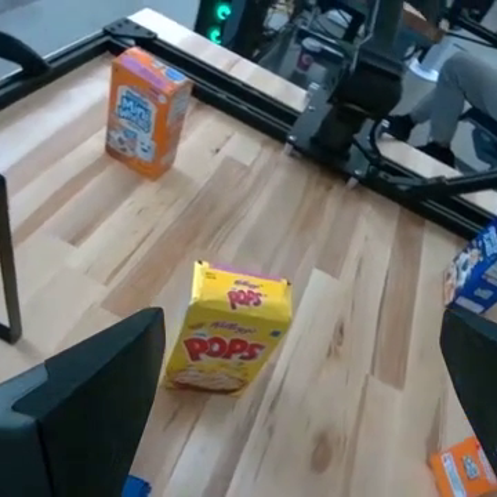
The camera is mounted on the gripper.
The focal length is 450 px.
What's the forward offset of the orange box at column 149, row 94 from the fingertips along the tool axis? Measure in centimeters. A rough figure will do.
38 centimeters forward.
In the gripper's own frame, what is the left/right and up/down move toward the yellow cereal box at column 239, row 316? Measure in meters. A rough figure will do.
To center the yellow cereal box at column 239, row 316 on the tool axis, the gripper moves 0.03 meters to the left and 0.09 meters down.
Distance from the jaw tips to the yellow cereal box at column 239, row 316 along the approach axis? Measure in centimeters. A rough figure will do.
It's 18 centimeters.
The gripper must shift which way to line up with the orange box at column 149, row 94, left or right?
Left, as far as I can tell.
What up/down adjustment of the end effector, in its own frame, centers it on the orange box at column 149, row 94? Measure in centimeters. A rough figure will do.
The up/down offset of the orange box at column 149, row 94 from the tool axis, in the tool frame, is 5 centimeters up.
